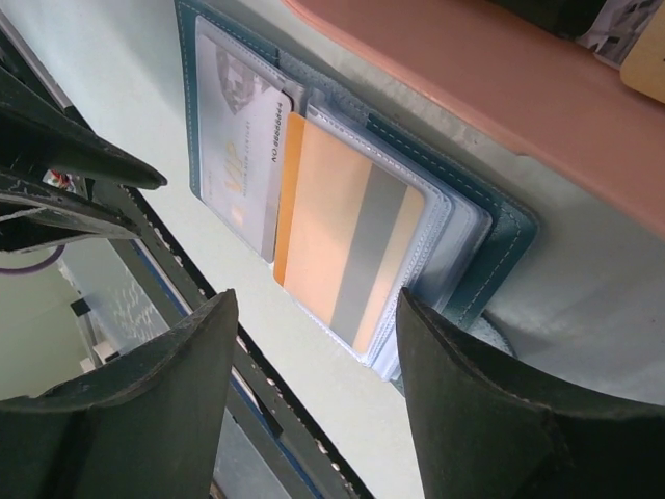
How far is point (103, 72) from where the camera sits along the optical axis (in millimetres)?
279

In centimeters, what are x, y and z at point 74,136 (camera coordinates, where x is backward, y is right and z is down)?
(-17.0, -10.0, -4.4)

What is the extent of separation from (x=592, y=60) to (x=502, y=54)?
0.02m

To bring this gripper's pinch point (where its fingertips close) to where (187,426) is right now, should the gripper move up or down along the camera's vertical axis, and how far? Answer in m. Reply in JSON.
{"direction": "down", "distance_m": 0.020}

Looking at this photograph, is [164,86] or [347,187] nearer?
[347,187]

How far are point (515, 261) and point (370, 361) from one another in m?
0.08

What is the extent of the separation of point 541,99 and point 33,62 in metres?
0.45

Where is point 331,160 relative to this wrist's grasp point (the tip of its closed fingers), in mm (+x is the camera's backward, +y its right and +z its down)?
(7, 5, -45)

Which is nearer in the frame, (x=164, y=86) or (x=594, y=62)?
(x=594, y=62)

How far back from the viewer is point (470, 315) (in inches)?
5.47

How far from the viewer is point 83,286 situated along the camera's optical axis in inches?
28.27

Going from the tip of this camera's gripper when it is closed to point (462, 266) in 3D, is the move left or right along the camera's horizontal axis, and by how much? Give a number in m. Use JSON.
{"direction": "right", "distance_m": 0.043}

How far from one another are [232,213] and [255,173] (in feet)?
0.13

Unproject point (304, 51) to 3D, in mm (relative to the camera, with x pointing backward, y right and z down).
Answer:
(-148, -9, -66)

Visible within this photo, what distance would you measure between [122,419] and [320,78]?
117 mm

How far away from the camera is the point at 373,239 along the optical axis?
0.478ft

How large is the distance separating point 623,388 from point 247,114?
14.6 centimetres

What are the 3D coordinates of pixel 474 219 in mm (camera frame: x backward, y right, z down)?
(-117, 36, -8)

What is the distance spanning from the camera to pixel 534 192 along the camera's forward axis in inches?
4.44

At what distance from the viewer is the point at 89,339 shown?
841 millimetres

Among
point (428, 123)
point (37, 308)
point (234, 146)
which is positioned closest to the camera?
point (428, 123)

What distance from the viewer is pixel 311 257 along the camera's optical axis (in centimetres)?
17.5

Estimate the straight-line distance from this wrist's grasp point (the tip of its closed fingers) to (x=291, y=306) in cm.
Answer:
8.7

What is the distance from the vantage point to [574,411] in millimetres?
57

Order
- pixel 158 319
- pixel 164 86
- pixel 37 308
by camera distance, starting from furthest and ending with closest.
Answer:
pixel 37 308 > pixel 158 319 > pixel 164 86

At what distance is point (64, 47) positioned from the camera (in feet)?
1.02

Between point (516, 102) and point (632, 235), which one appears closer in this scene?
point (516, 102)
